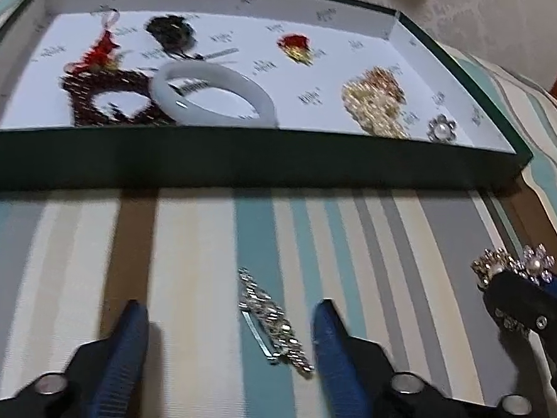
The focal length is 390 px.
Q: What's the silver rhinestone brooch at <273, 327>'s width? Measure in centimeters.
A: 1.4 centimeters
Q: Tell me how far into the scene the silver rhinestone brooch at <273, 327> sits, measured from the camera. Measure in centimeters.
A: 13.4 centimeters
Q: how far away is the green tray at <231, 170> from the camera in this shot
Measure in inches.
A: 6.6 inches
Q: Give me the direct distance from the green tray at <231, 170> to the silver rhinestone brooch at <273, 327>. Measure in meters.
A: 0.069 meters
